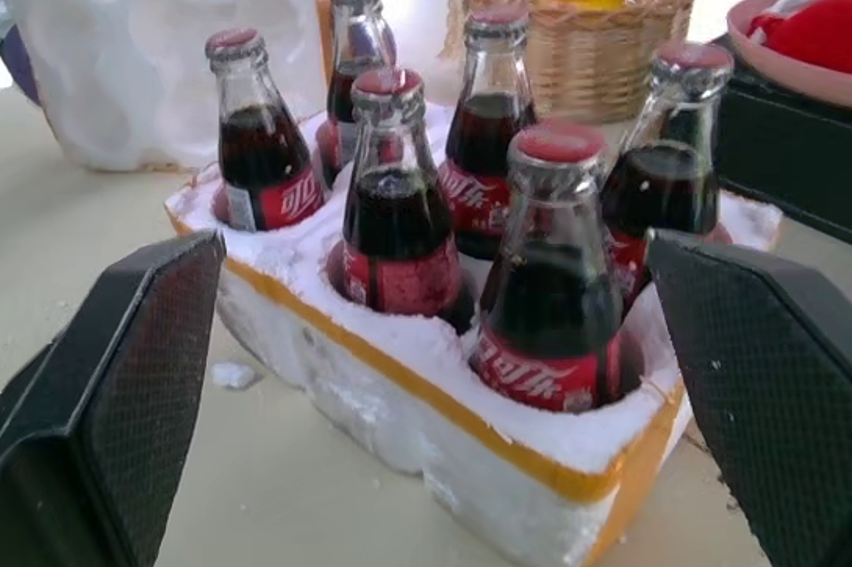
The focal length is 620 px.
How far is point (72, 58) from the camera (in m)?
0.49
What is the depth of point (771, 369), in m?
0.07
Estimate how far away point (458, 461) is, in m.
0.23
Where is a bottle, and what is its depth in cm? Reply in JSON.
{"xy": [274, 191], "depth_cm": 30.0}
